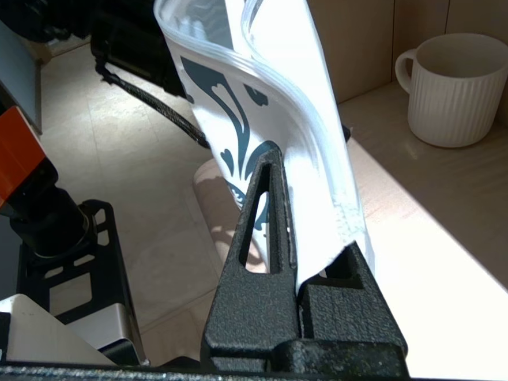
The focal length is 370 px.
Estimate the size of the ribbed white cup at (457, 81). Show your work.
Actual size ≈ 12.5 cm
Endpoints: (445, 35), (474, 142)
Apparent size = √((474 − 445)² + (142 − 35)²) = 111 px
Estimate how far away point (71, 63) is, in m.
3.072
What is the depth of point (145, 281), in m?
1.342
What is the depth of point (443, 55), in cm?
41.9
